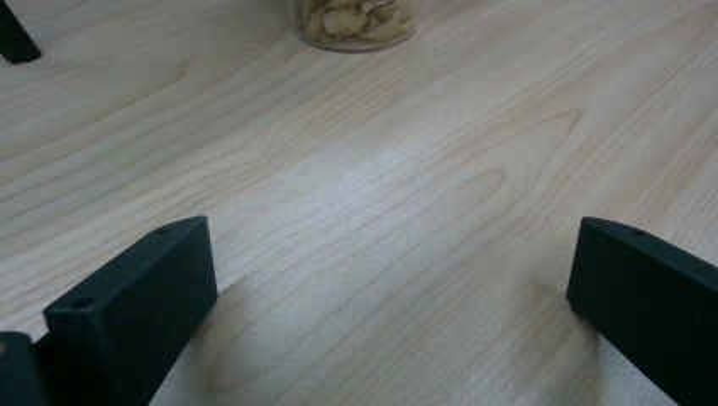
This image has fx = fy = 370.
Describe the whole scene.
Two black gripper fingers reach in from the lower left and lower right over a pale surface with a wood-grain pattern. At the top edge is the lower part of a clear round container holding pale, flaky pieces. A bit of another dark object shows in the top left corner.
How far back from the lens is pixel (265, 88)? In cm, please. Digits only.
20.0
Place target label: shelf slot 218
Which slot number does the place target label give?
Slot 218
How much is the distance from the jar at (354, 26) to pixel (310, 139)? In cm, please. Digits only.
8.1
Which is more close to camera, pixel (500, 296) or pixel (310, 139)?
pixel (500, 296)
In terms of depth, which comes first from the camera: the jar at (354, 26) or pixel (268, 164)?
pixel (268, 164)
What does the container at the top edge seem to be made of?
It seems to be made of clear plastic or glass.
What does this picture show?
It shows an open robot gripper above a light wood-grain tabletop, with a see-through container of pale flakes partly in view.
